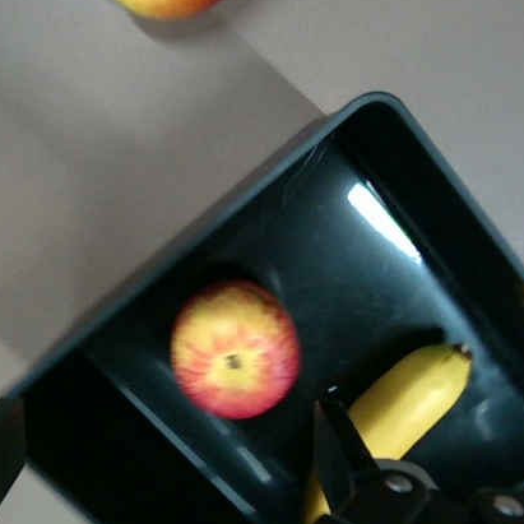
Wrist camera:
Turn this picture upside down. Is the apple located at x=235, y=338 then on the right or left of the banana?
right
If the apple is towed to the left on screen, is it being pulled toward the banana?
no
